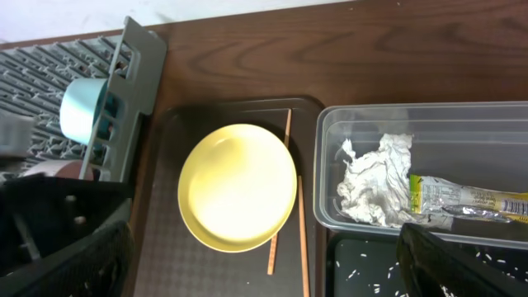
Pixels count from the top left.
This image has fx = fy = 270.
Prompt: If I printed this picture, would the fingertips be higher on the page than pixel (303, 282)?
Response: Yes.

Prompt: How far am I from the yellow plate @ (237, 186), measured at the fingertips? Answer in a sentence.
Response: The yellow plate is 0.316 meters away.

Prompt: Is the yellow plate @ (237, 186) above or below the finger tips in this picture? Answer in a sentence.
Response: The yellow plate @ (237, 186) appears above the finger tips in the picture.

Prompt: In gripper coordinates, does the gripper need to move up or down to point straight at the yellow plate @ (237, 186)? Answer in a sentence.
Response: It's down in the gripper's frame.

